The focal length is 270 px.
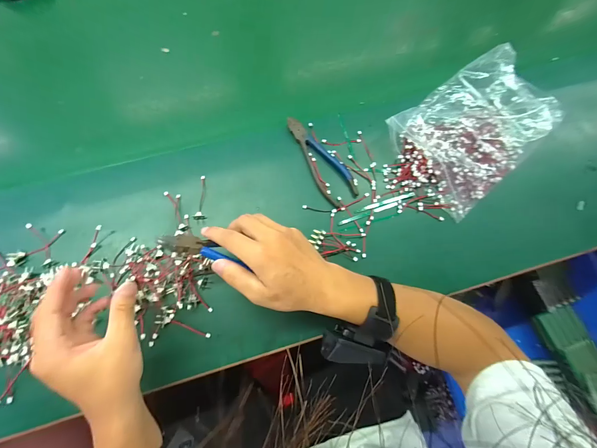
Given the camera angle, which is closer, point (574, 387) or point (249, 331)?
point (249, 331)

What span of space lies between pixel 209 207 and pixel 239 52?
792 mm

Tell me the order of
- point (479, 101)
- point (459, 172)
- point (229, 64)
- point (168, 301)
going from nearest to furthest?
point (168, 301) → point (459, 172) → point (479, 101) → point (229, 64)

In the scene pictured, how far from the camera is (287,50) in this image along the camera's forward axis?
37.98 inches

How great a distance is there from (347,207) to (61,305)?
322 millimetres

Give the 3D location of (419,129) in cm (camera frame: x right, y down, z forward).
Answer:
(17.2, -13.5, 38.5)

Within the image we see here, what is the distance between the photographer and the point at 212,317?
333 millimetres

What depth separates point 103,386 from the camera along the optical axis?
232 mm

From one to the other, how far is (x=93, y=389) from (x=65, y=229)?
224 millimetres

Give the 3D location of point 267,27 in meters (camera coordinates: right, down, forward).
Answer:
(-0.103, -0.662, 0.911)

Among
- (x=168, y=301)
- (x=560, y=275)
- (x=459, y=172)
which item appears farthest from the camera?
(x=560, y=275)

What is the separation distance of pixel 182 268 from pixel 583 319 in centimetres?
89.8

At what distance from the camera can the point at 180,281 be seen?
335 mm

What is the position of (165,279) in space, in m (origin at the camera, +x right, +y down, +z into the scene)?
(-0.163, 0.067, 0.331)

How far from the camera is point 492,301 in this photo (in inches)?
28.50

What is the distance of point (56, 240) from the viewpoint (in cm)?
34.9

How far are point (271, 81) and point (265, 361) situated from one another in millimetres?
964

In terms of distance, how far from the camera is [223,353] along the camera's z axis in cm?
32.7

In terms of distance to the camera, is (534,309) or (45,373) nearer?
(45,373)

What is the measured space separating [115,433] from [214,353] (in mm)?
109

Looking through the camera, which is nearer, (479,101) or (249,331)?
(249,331)

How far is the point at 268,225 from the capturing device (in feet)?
0.926

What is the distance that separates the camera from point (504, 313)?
28.49 inches
